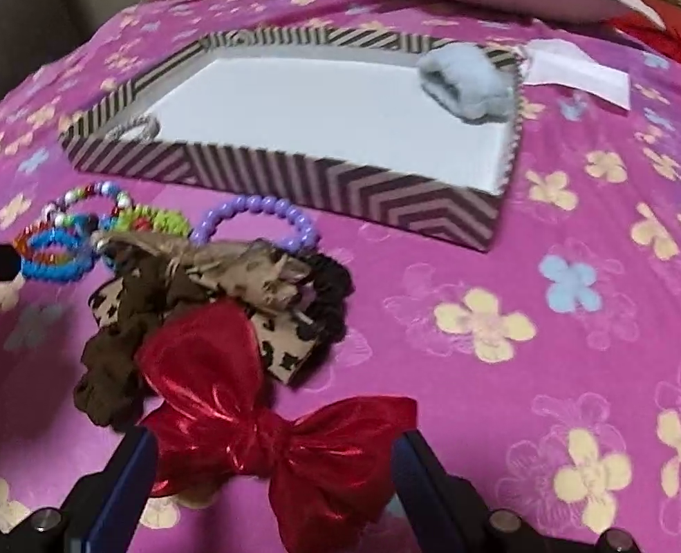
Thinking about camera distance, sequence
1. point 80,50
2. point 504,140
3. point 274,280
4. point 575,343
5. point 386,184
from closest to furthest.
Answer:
1. point 274,280
2. point 575,343
3. point 386,184
4. point 504,140
5. point 80,50

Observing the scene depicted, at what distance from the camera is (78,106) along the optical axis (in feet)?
1.287

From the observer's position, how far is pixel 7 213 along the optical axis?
284 millimetres

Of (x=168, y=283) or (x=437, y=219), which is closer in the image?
(x=168, y=283)

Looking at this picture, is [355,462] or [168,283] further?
[168,283]

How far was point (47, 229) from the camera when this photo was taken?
24.9 centimetres

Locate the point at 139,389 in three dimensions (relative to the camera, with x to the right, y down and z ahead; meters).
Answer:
(-0.084, 0.047, 0.159)

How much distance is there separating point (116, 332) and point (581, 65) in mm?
463

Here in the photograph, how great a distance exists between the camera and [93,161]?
282 millimetres

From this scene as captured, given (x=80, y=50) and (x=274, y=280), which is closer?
(x=274, y=280)

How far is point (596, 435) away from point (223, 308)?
0.531 feet

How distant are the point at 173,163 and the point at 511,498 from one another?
259 millimetres

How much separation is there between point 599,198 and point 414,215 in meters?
0.136

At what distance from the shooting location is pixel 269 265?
156mm

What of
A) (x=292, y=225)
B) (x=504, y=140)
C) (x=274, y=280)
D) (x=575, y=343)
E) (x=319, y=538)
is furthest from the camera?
(x=504, y=140)

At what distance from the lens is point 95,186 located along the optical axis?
273 millimetres

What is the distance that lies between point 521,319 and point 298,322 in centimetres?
10.4

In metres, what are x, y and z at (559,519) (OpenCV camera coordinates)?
(0.087, 0.086, 0.124)

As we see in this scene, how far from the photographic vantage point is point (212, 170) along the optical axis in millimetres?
243

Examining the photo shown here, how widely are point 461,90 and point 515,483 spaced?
254mm

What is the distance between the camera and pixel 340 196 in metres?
0.222

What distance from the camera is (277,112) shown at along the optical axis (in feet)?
1.058

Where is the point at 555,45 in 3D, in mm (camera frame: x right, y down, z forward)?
(255, -266, 388)
